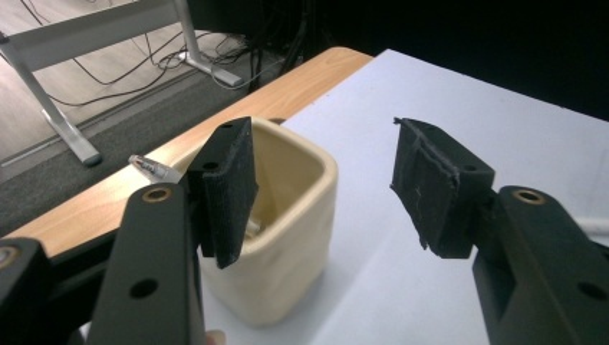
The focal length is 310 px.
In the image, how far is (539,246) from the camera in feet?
0.197

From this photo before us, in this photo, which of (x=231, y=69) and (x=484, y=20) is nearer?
(x=484, y=20)

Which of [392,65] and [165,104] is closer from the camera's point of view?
[392,65]

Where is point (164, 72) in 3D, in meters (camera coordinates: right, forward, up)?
(-0.779, 1.725, 0.556)

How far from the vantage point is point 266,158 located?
0.689 ft

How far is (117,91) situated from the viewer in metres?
1.583

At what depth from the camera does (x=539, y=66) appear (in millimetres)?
891

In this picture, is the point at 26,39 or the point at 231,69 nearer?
the point at 26,39

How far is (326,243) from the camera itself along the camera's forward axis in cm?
21.0

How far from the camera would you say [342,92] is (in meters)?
0.417

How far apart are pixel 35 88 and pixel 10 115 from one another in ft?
1.155

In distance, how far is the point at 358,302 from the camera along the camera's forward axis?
22.5cm

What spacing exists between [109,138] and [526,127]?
146.1 centimetres

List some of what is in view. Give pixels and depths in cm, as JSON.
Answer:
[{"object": "cream cup", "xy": [287, 222], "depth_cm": 14.5}]

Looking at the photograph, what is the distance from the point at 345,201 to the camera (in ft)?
0.950

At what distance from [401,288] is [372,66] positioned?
33.7 cm

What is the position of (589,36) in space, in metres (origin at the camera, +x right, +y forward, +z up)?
(0.722, 0.786, 0.344)

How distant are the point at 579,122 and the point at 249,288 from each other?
1.427 ft
